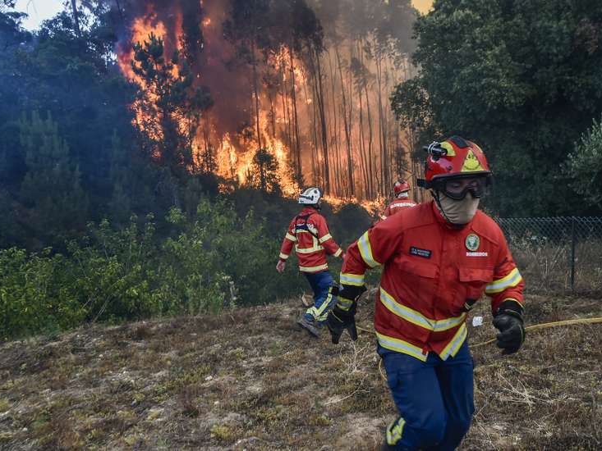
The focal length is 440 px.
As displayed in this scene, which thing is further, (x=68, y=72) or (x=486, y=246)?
(x=68, y=72)

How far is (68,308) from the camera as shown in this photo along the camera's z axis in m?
8.80

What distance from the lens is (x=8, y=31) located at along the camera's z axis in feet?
125

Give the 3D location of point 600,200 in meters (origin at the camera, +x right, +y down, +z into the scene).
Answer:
(7.42, -0.62, 10.40)

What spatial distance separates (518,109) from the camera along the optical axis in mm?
15454

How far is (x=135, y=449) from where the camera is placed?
4.01 m

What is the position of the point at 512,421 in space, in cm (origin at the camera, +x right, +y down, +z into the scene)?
(188, 174, 379)

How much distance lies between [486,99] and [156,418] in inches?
541

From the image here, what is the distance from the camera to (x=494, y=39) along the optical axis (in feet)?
47.4

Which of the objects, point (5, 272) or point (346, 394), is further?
point (5, 272)

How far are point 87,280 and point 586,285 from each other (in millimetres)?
10010

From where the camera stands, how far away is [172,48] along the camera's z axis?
47.8m

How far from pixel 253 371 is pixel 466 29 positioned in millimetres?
14083

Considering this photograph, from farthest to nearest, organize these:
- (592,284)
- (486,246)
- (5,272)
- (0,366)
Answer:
(5,272) > (592,284) > (0,366) > (486,246)

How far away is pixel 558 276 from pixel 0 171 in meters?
34.7

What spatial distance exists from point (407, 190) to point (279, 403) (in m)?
6.01

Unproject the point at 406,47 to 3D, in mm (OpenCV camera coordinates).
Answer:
(12298, -20687, 50413)

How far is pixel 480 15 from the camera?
49.3 ft

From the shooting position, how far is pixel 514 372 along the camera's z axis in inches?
188

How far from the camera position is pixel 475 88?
14422mm

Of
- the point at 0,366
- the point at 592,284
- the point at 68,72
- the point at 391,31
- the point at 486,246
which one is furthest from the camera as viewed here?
the point at 391,31

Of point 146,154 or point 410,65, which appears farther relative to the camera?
point 410,65

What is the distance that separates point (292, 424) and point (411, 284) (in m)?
2.25
